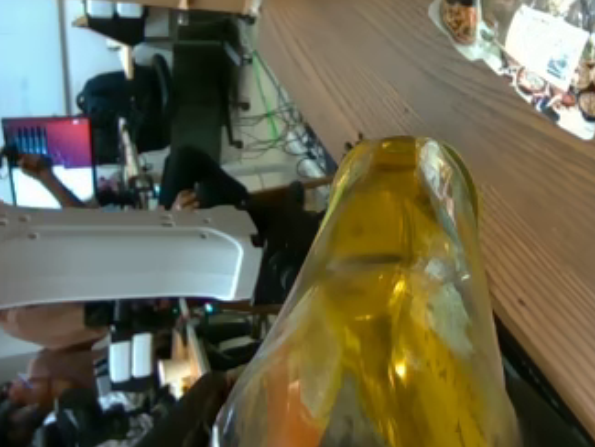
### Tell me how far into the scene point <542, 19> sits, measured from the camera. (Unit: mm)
It's about 332 mm away.

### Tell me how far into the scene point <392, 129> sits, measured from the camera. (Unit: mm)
It's about 580 mm away.

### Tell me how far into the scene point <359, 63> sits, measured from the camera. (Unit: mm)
It's about 634 mm away.

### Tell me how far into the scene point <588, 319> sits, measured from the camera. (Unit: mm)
It's about 361 mm away.

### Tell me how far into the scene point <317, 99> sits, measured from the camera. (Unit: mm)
It's about 754 mm away.

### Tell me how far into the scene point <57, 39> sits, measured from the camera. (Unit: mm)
It's about 4575 mm away.

